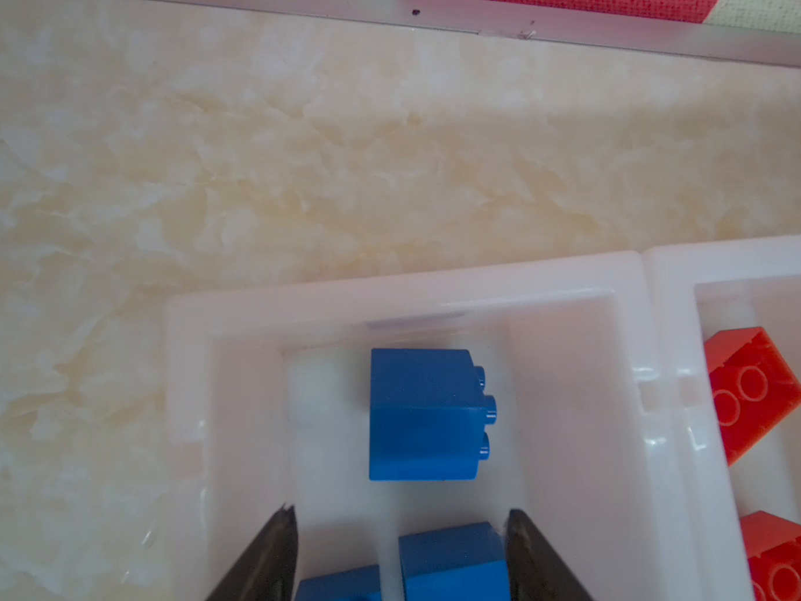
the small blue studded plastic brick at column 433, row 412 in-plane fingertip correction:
0.9 cm to the right, then 1.1 cm up
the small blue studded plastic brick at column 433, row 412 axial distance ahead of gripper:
2.5 cm
